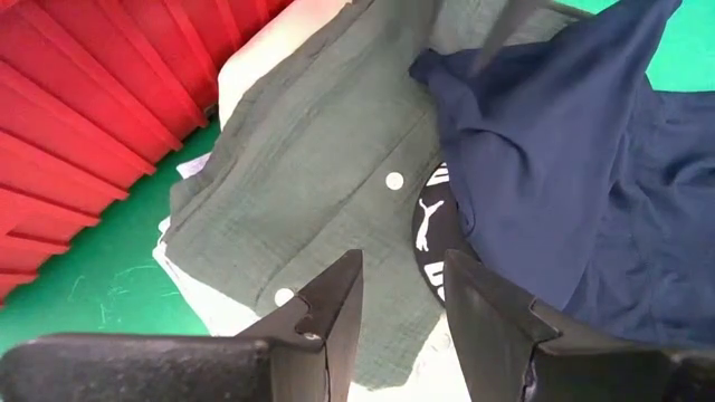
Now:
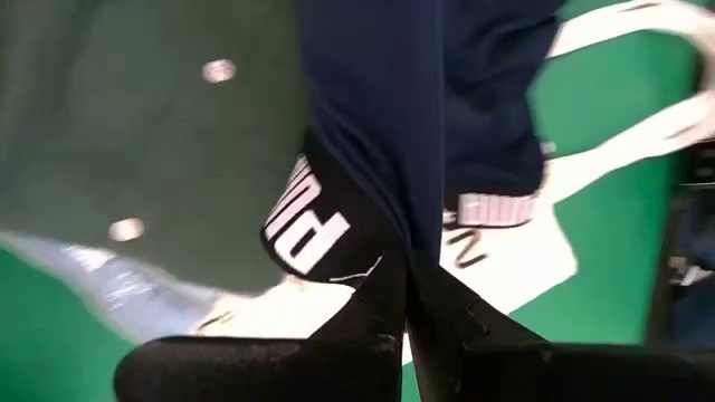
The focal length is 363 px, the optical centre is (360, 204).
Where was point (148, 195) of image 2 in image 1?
[308, 271]
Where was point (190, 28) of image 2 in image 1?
[378, 142]
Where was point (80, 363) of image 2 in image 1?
out of view
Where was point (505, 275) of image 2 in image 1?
out of view
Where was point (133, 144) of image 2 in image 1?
[307, 224]
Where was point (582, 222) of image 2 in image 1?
out of view
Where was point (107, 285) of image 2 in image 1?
hidden
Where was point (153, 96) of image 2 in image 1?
[334, 189]
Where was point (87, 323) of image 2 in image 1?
hidden
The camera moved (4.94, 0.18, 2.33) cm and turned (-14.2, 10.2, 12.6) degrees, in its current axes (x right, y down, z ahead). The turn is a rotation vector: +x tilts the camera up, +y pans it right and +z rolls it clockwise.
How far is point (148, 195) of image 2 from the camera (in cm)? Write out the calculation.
Same point in image 1: (308, 271)
Lens distortion: small
With the camera's turn undone = (308, 271) rotated by (14.2, -10.2, -12.6) degrees = (248, 199)
Parallax in x = 248 − 148 = 100 px
Pixels from centre = 248 − 360 = -112 px
Depth = (focal length × move right − pixels from centre × move ahead) ÷ parallax = (363 × 4.94 − (-112) × 2.33) ÷ 100 = (1793.22 − (-260.96)) ÷ 100 = 2054.18 ÷ 100 = 20.5 cm
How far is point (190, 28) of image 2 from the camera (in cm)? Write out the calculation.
Same point in image 1: (378, 142)
Lens distortion: small
With the camera's turn undone = (378, 142) rotated by (14.2, -10.2, -12.6) degrees = (286, 47)
Parallax in x = 286 − 190 = 96 px
Pixels from centre = 286 − 360 = -74 px
Depth = (focal length × move right − pixels from centre × move ahead) ÷ parallax = (363 × 4.94 − (-74) × 2.33) ÷ 96 = (1793.22 − (-172.42)) ÷ 96 = 1965.64 ÷ 96 = 20.5 cm
